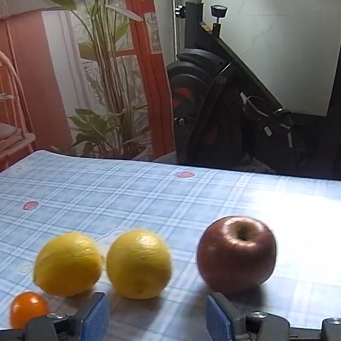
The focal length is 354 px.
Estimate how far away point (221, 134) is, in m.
1.212
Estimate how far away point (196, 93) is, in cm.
120.6
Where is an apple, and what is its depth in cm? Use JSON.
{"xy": [236, 254], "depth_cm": 24.9}
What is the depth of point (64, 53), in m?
0.943
